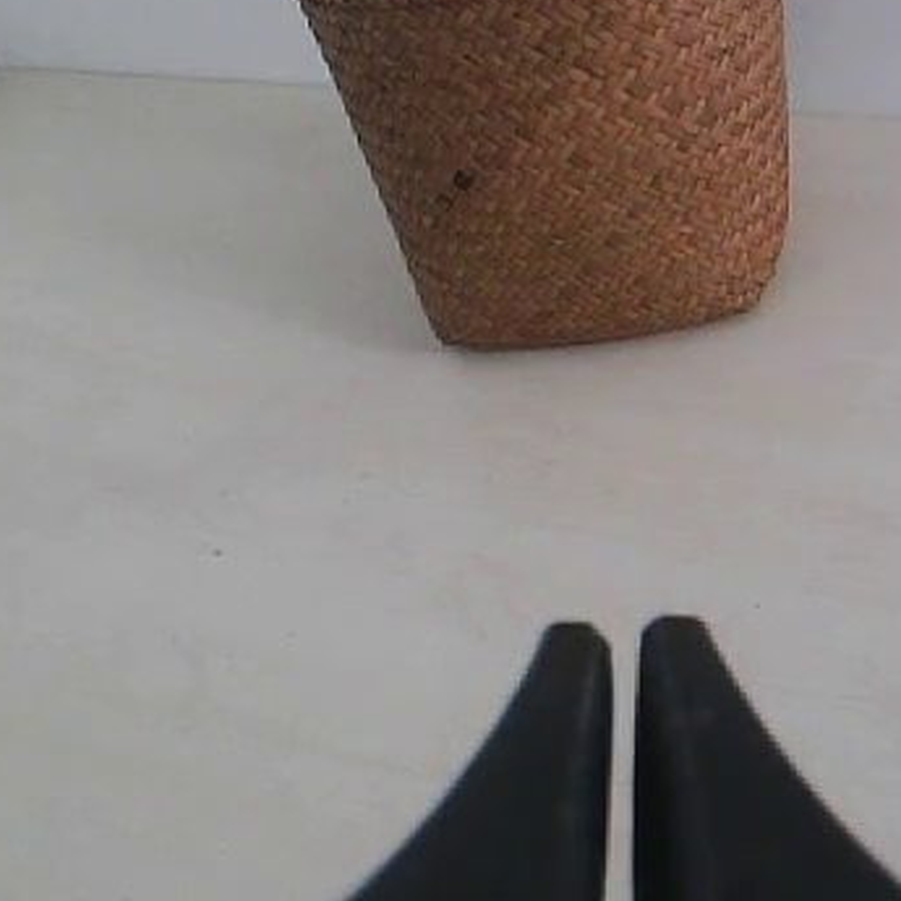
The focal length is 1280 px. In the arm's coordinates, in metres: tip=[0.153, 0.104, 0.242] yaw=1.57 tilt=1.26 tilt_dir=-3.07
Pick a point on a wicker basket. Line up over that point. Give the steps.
Wicker basket: at (544, 56)
Spot straight below the gripper: below the picture
Gap right in the picture ~ -0.055 m
Gap up in the picture ~ 0.393 m
Picture right, in the arm's axes = (cos(yaw), sin(yaw)) = (cos(1.57), sin(1.57)) = (0.001, 1.000)
Picture up, in the arm's axes = (-sin(yaw), cos(yaw)) = (-1.000, 0.001)
Move = gap right * picture right + gap up * picture up = -0.055 * (0.001, 1.000) + 0.393 * (-1.000, 0.001) = (-0.393, -0.055) m
Target = tip + move = (0.153, 0.104) + (-0.393, -0.055) = (-0.240, 0.049) m
Distance to move = sqrt((-0.393)**2 + (-0.055)**2) = 0.397 m
Lined up before the move (within 0.02 m)? 0.397 >= 0.02, so no
